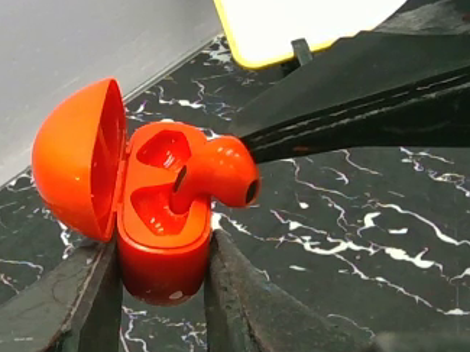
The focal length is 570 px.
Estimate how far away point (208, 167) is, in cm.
11.8
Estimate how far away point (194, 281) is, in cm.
12.3
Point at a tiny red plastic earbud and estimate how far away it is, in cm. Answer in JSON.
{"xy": [220, 168], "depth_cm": 11.7}
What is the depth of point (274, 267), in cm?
36.7
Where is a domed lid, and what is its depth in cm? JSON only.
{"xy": [80, 147], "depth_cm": 11.6}
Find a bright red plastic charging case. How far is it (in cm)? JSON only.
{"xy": [104, 183], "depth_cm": 12.1}
